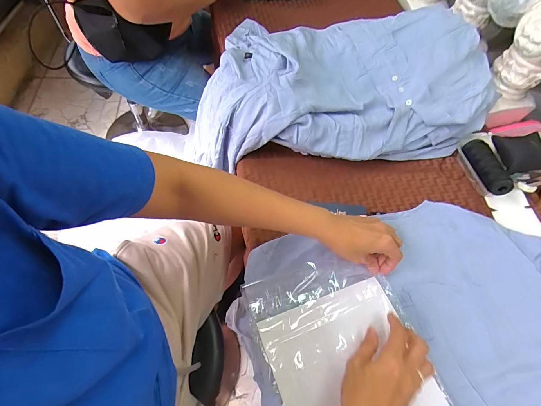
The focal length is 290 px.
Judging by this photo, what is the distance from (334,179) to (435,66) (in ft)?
0.98

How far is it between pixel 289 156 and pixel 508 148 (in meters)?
0.41

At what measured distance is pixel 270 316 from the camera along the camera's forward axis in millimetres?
439

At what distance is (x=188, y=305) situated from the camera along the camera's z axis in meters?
0.51

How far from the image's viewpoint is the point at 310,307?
454 mm

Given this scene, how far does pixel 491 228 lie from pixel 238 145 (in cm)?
46.6

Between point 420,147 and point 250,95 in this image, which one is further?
point 420,147

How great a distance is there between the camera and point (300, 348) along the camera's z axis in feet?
1.40

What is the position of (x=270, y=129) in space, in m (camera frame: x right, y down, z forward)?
(-0.001, -0.129, 0.507)

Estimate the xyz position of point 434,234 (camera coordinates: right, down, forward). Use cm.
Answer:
(27.9, 5.3, 52.5)

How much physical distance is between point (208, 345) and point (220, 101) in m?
0.48

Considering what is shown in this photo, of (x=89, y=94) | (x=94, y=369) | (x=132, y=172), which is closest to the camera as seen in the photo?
(x=94, y=369)

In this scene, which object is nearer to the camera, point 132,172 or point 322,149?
point 132,172

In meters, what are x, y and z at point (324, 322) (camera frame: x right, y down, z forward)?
(0.077, 0.175, 0.447)

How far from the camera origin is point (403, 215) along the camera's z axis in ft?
1.74

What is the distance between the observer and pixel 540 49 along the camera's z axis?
0.59m

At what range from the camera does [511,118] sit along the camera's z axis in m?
0.75

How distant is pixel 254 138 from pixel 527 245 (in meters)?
0.50

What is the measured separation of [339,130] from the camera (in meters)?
0.53

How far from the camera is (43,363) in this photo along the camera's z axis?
22.1cm

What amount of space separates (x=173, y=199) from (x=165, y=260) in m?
0.21

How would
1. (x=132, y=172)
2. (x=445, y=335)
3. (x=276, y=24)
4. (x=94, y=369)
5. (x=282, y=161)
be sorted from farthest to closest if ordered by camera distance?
(x=276, y=24), (x=282, y=161), (x=445, y=335), (x=132, y=172), (x=94, y=369)

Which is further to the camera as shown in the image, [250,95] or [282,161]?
[282,161]
